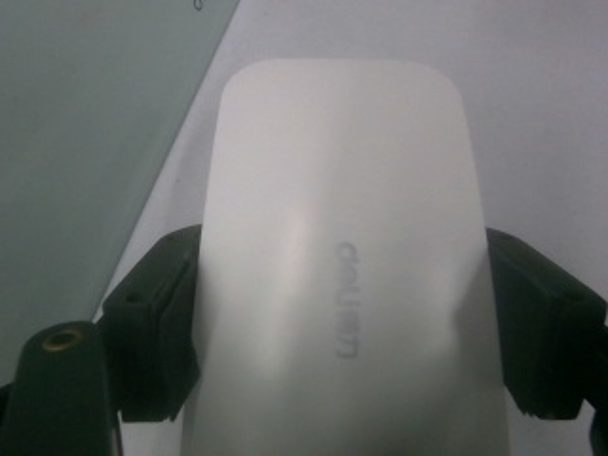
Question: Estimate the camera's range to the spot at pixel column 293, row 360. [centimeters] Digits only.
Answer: 7.5

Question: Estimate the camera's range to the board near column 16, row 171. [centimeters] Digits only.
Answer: 8.8

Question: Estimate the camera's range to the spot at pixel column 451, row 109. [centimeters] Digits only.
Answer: 9.1

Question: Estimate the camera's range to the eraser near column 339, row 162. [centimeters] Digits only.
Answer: 8.6

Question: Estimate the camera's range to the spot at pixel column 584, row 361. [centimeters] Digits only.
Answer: 6.7

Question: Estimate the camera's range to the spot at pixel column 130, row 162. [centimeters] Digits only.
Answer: 11.6

